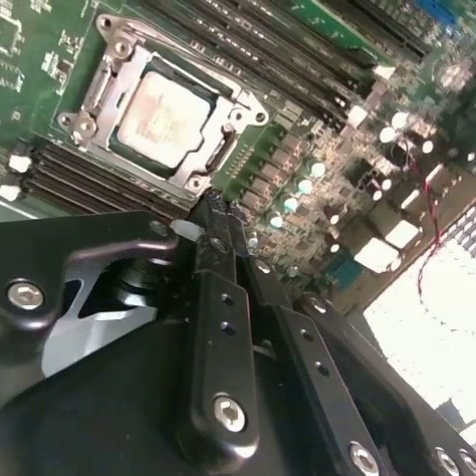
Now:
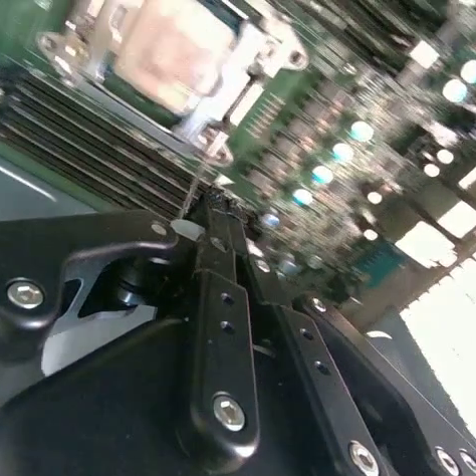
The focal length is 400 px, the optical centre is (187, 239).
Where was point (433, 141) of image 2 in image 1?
[376, 170]
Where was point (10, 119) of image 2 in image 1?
[38, 178]
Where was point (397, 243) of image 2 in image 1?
[356, 255]
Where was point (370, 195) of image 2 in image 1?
[330, 217]
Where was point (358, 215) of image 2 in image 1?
[323, 231]
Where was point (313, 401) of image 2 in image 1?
on the gripper
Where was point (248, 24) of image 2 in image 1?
[220, 97]
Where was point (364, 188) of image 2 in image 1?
[325, 210]
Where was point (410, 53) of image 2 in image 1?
[347, 113]
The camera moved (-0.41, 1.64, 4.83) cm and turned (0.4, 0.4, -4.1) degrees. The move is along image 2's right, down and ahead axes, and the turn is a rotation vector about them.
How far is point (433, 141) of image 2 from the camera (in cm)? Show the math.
Same point in image 1: (376, 170)
Lens distortion: small
With the camera's turn undone = (376, 170) rotated by (-0.4, -0.4, 4.1) degrees = (377, 187)
Shift in x = 377 - 433 = -56 px
Pixels from centre = 377 - 187 = 190 px
Depth = (focal length * move right - pixels from centre * move ahead) / shift = (400 * (-0.41) - 190 * 4.83) / (-56) = (-164 - 917.7) / (-56) = -1081.7 / (-56) = 19.3 cm
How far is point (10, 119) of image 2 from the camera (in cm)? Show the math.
Same point in image 1: (38, 178)
Lens distortion: small
With the camera's turn undone = (38, 178) rotated by (-0.4, -0.4, 4.1) degrees = (40, 170)
Shift in y = 170 - 119 = 51 px
Pixels from centre = 170 - 239 = -69 px
Depth = (focal length * move down - pixels from centre * move ahead) / shift = (400 * 1.64 - (-69) * 4.83) / 51 = (656 - (-333.27)) / 51 = 989.27 / 51 = 19.4 cm
